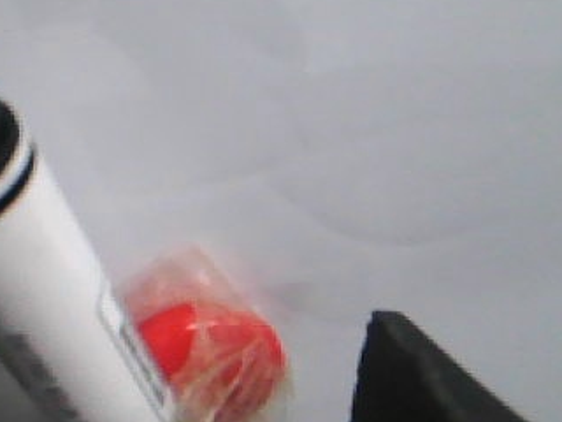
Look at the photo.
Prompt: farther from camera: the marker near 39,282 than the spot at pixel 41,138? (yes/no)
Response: No

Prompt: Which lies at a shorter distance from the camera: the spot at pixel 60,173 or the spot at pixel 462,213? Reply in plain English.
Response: In this photo, of the spot at pixel 60,173 and the spot at pixel 462,213, the one closer to the camera is the spot at pixel 60,173.

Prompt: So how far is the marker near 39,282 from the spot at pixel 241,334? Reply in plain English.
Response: In the real scene, the marker near 39,282 and the spot at pixel 241,334 are separated by 0.049 m, point to point.

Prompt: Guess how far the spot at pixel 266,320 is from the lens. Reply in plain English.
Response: The range from the camera to the spot at pixel 266,320 is 0.140 m.

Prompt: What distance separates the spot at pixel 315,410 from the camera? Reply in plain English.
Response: Relative to the camera, the spot at pixel 315,410 sits at a depth of 0.156 m.

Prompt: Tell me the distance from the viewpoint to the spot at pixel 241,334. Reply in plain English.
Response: The spot at pixel 241,334 is at a depth of 0.134 m.

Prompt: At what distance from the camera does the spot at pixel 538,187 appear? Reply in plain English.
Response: In this image, the depth of the spot at pixel 538,187 is roughly 0.150 m.

